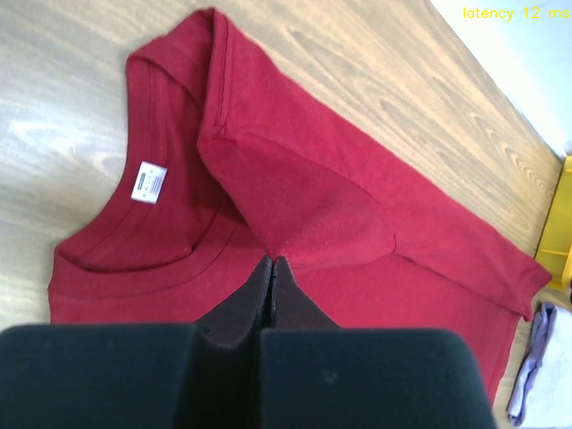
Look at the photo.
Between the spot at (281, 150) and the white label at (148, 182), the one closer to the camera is the white label at (148, 182).
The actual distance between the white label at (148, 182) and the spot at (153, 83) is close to seven centimetres.
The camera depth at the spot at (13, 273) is twenty-two centimetres.
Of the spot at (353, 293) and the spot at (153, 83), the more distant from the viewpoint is the spot at (353, 293).
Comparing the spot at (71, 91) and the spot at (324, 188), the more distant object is the spot at (324, 188).
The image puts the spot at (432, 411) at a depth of three centimetres.
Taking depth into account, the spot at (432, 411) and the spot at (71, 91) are twenty-seven centimetres apart.
